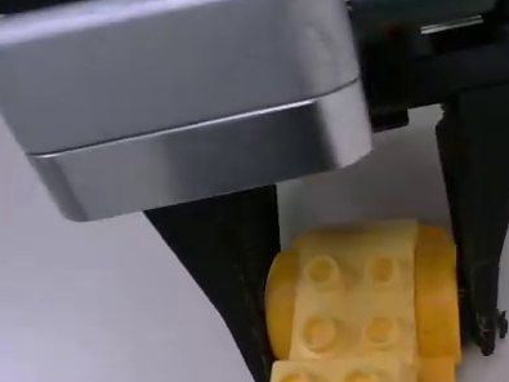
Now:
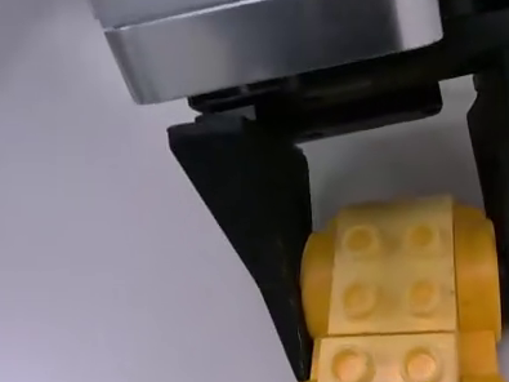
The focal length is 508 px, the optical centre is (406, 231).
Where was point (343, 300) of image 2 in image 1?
[304, 331]
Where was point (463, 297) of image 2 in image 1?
[421, 328]
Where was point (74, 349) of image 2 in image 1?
[52, 360]
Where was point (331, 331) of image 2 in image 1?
[290, 365]
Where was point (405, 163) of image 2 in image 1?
[376, 172]
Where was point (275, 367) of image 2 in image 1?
[246, 381]
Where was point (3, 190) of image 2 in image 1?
out of view
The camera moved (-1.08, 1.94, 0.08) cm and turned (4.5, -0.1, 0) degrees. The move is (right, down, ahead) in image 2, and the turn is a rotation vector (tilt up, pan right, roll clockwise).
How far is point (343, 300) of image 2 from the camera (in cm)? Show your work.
Match in image 1: (304, 331)
Lens distortion: small
Without the rotation = (304, 331) rotated by (-4.5, 0.1, 0) degrees = (303, 373)
Parallax in y = 373 - 300 = 73 px
Pixels from centre = 373 - 231 = 142 px
Depth = (focal length · move down - pixels from centre · move ahead) / parallax = (508 · 1.94 - 142 · 0.08) / 73 = (985.52 - 11.36) / 73 = 974.16 / 73 = 13.3 cm
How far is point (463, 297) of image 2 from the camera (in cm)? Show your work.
Match in image 1: (421, 328)
Lens distortion: small
Without the rotation = (421, 328) rotated by (-4.5, 0.1, 0) degrees = (422, 370)
Parallax in y = 370 - 297 = 73 px
Pixels from centre = 370 - 231 = 139 px
Depth = (focal length · move down - pixels from centre · move ahead) / parallax = (508 · 1.94 - 139 · 0.08) / 73 = (985.52 - 11.12) / 73 = 974.4 / 73 = 13.3 cm
